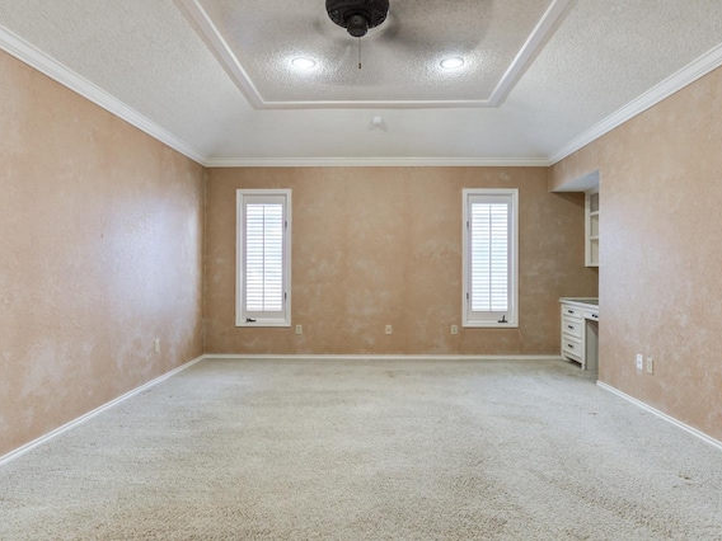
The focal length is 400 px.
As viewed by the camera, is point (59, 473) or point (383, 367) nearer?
point (59, 473)

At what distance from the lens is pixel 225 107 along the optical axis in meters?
4.28

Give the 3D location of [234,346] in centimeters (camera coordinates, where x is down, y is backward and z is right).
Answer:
(103, -550, -171)

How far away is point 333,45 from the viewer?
126 inches

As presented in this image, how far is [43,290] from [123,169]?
1383 mm

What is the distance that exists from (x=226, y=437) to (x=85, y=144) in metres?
2.55

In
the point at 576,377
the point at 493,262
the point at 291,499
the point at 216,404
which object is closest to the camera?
the point at 291,499

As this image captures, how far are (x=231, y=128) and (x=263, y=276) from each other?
6.21 ft

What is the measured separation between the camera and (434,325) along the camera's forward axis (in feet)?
17.6

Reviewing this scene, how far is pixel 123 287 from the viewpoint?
374cm

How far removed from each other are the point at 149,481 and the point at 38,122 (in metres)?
2.48

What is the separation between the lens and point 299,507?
2.03m

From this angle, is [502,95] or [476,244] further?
[476,244]

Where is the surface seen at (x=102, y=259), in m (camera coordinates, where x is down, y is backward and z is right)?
(-0.09, -3.45, -2.17)

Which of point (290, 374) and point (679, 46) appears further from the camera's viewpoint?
point (290, 374)

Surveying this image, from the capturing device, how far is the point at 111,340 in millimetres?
3580

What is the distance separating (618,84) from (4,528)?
4.88 m

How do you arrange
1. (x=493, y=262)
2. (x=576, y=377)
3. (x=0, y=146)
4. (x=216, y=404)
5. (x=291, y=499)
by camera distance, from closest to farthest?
(x=291, y=499), (x=0, y=146), (x=216, y=404), (x=576, y=377), (x=493, y=262)

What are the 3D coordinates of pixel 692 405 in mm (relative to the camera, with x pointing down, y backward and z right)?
(991, -2845, 2426)

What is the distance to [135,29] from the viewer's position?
2879mm

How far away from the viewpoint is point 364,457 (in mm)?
2548

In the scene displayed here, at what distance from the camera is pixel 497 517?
1.92m

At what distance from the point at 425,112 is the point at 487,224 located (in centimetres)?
178
